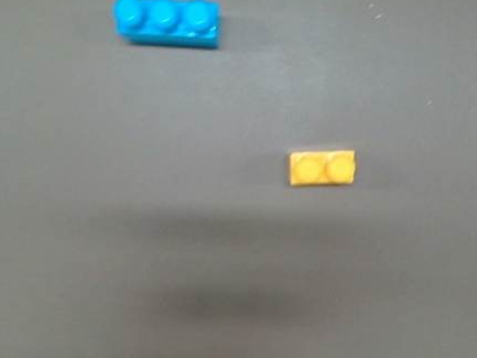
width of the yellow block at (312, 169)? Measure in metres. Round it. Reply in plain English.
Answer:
To grasp the yellow block at (312, 169), the gripper must open about 0.03 m.
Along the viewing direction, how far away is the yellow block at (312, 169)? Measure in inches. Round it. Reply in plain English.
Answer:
The distance between the lens and the yellow block at (312, 169) is 16 in.
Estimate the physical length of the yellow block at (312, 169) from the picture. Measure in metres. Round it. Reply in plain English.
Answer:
Lengthwise, the yellow block at (312, 169) comes in at around 0.06 m.
